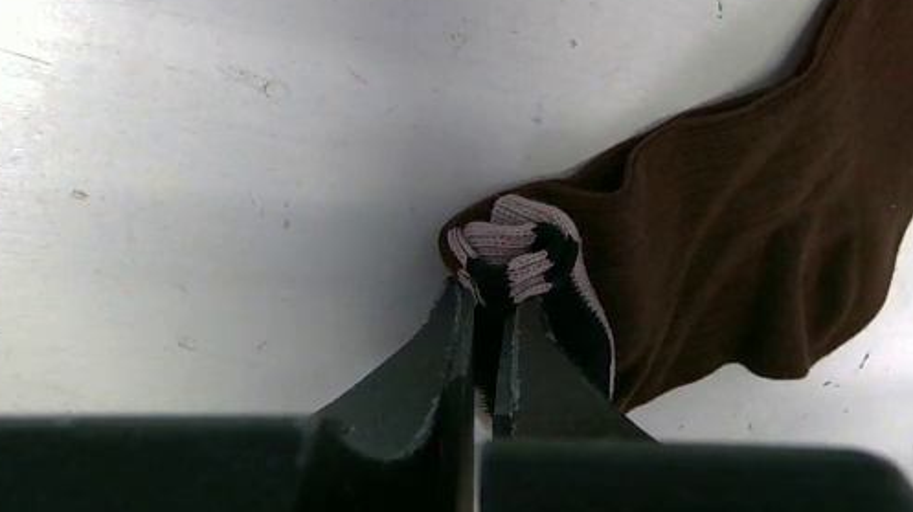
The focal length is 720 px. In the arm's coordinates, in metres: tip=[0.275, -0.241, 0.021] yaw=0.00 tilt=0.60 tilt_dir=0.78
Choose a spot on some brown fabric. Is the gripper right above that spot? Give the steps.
Brown fabric: pixel (744, 224)
Spot straight below the gripper: (475, 266)
Gap right in the image ≈ 0.068 m
Gap up in the image ≈ 0.000 m
Image right, in the arm's axes = (cos(yaw), sin(yaw)) = (cos(0.00), sin(0.00)) = (1.000, 0.000)
Image up, in the arm's axes = (-sin(yaw), cos(yaw)) = (0.000, 1.000)
Move = gap right × image right + gap up × image up = 0.068 × (1.000, 0.000) + 0.000 × (0.000, 1.000) = (0.068, 0.000) m
New position = tip + move = (0.275, -0.241) + (0.068, 0.000) = (0.343, -0.241) m
Length of the move = √(0.068² + 0.000²) = 0.068 m
Lined up (within 0.02 m)? 0.068 ≥ 0.02, so no
